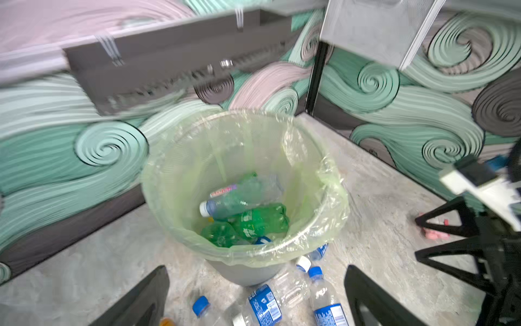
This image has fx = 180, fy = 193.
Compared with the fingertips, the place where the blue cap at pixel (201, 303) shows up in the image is lower.
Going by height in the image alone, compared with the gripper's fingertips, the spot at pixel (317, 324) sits lower.
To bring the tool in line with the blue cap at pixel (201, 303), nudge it left.
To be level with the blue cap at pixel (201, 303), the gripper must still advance 6 inches.
